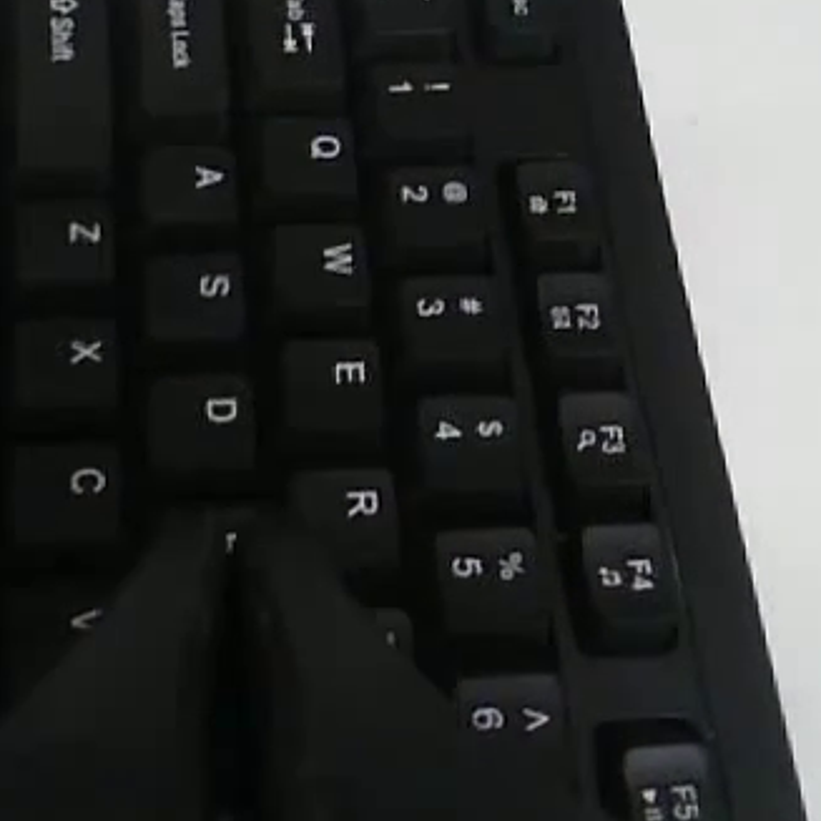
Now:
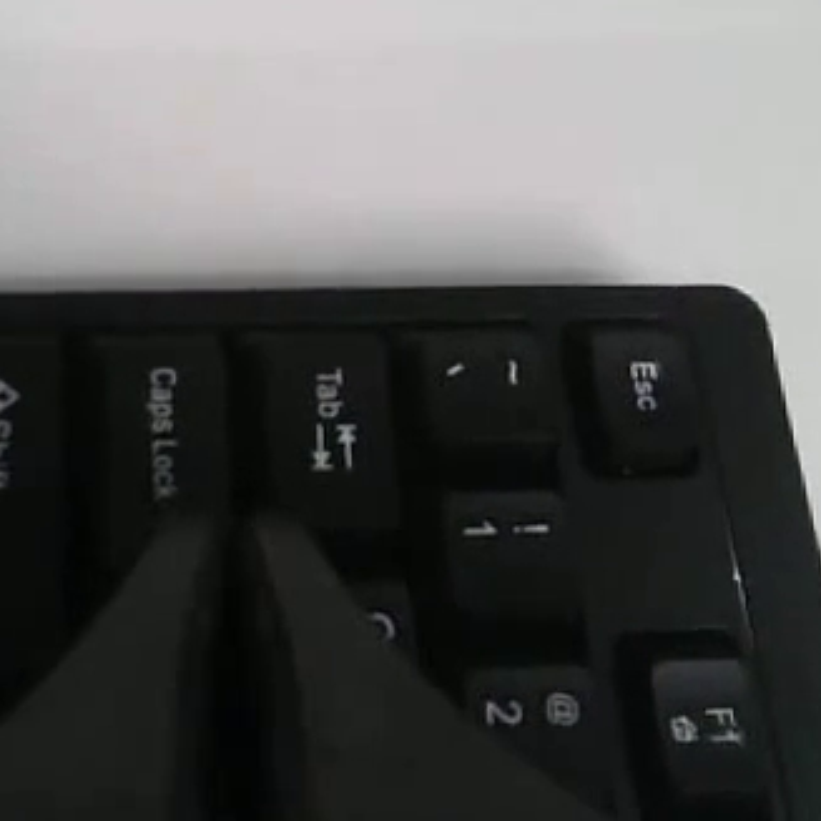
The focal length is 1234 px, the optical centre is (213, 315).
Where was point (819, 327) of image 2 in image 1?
[670, 5]
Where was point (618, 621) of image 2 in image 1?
[498, 148]
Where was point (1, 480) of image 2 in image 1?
[68, 54]
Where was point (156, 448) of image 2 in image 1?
[175, 36]
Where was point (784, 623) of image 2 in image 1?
[617, 151]
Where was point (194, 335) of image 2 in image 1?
out of view
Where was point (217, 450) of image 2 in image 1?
[216, 38]
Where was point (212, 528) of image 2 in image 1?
on the gripper
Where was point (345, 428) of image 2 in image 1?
[306, 26]
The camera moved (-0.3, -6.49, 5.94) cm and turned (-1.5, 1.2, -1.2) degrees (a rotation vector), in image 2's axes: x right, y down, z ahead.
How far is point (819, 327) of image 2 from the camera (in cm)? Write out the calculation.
In image 1: (670, 5)
Lens distortion: small
Corrected for the turn = (670, 5) rotated by (1.5, -1.2, 1.2) degrees = (651, -18)
Parallax in y = -18 - 327 = -345 px
Pixels from centre = -18 - 315 = -333 px
Depth = (focal length · move down - pixels from centre · move ahead) / parallax = (1234 · (-6.49) - (-333) · 5.94) / (-345) = (-8008.66 - (-1978.02)) / (-345) = -6030.64 / (-345) = 17.5 cm
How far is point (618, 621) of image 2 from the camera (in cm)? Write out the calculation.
In image 1: (498, 148)
Lens distortion: small
Corrected for the turn = (498, 148) rotated by (1.5, -1.2, 1.2) degrees = (476, 122)
Parallax in y = 122 - 621 = -499 px
Pixels from centre = 122 - 315 = -193 px
Depth = (focal length · move down - pixels from centre · move ahead) / parallax = (1234 · (-6.49) - (-193) · 5.94) / (-499) = (-8008.66 - (-1146.42)) / (-499) = -6862.24 / (-499) = 13.8 cm
